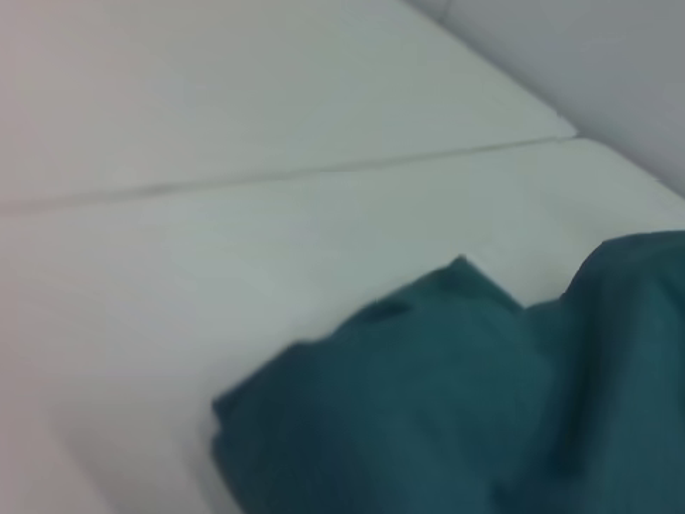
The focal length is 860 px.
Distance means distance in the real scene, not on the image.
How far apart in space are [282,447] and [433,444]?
1.82 inches

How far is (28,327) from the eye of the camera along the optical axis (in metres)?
0.307

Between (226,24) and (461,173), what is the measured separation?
0.202 m

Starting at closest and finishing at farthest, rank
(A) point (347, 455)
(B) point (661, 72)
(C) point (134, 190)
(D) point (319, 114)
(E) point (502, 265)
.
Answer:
(A) point (347, 455) → (C) point (134, 190) → (E) point (502, 265) → (D) point (319, 114) → (B) point (661, 72)

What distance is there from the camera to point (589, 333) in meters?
0.353

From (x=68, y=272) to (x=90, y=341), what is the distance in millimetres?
39

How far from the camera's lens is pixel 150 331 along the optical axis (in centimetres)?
32.9

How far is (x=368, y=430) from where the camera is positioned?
25.4cm

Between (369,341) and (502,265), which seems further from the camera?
(502,265)

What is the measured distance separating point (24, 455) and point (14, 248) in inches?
4.05

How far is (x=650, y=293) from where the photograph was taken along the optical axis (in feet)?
1.196

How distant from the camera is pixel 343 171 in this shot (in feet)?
1.663

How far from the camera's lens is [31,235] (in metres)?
0.348

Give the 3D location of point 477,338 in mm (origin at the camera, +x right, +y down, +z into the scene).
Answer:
(48, 29, 305)

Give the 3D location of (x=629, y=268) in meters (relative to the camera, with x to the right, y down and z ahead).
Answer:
(0.126, 0.005, 0.377)

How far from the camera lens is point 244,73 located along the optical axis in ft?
1.845

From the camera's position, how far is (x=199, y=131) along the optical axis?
1.558 feet

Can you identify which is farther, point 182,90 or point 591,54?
point 591,54

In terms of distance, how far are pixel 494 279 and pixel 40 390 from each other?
262 mm

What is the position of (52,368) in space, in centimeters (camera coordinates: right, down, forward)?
(-9.8, 3.8, 29.5)

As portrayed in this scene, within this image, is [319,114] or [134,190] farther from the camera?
[319,114]

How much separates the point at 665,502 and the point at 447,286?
13.2 centimetres

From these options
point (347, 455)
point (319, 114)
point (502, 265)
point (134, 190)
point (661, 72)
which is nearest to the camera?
point (347, 455)
